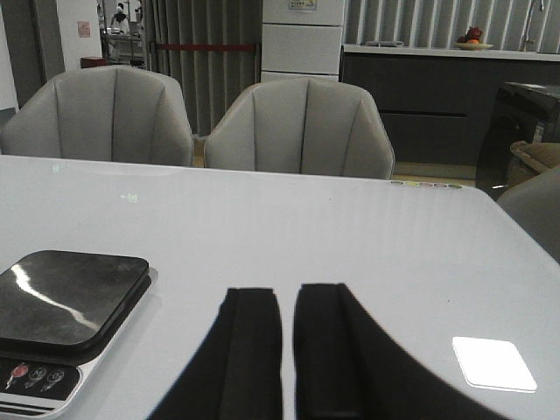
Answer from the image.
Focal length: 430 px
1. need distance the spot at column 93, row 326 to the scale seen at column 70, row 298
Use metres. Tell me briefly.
It's about 0.051 metres.
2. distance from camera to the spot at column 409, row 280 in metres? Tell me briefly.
It's about 0.528 metres away.
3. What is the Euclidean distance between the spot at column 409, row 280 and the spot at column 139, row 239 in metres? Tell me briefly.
It comes to 0.363 metres.
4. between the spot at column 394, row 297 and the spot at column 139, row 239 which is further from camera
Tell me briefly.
I think the spot at column 139, row 239.
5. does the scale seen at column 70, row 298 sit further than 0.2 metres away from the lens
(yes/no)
Yes.
